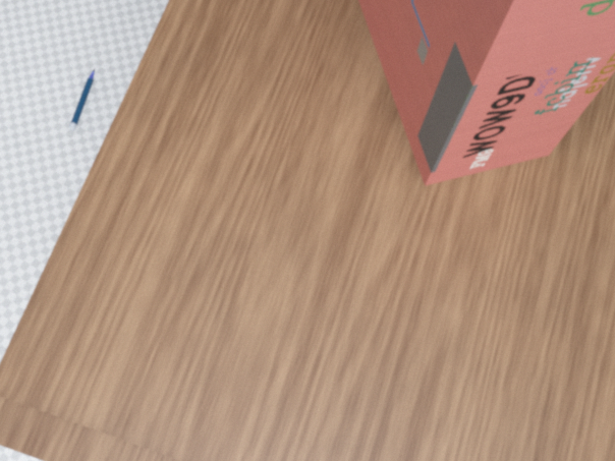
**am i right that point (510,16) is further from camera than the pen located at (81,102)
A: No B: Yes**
A

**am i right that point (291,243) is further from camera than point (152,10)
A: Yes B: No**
B

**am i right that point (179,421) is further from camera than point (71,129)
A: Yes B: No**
B

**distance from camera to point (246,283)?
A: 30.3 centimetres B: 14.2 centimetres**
A

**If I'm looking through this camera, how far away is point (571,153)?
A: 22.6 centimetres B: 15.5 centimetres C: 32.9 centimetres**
C

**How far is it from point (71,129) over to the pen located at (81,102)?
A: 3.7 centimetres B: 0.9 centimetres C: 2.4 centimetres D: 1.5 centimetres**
A

